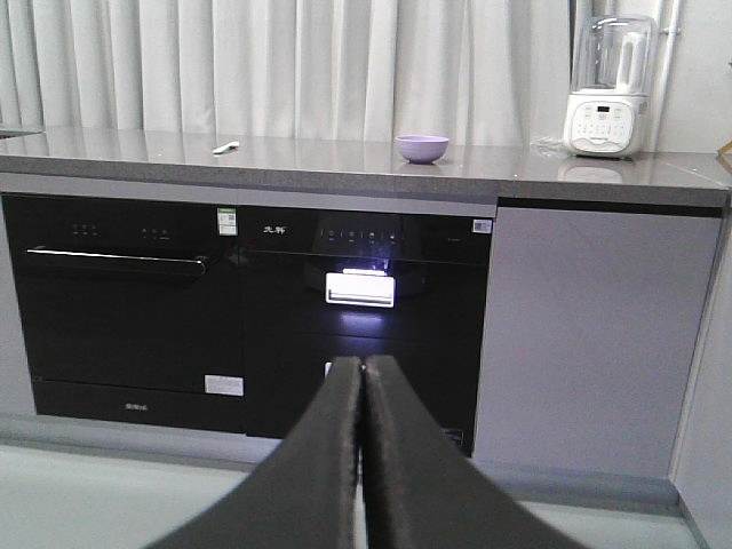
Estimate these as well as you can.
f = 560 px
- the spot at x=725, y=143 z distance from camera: 1695 mm
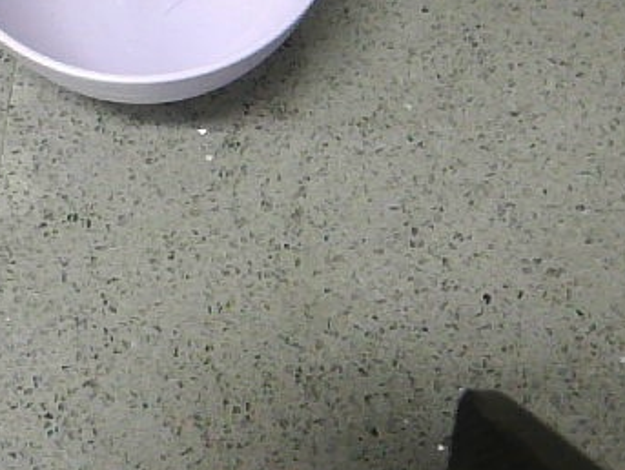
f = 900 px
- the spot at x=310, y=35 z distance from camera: 343 mm
